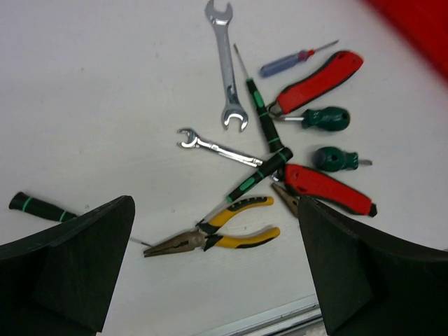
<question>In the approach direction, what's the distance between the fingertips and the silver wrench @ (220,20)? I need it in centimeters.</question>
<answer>Roughly 28.6 centimeters ahead of the tips.</answer>
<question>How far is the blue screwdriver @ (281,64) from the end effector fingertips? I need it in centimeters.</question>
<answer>Close to 26.8 centimeters.</answer>
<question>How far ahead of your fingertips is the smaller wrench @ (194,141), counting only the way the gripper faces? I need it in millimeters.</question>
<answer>Roughly 150 millimeters ahead of the tips.</answer>
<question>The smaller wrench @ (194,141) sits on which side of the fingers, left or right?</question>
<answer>Left, no doubt.</answer>
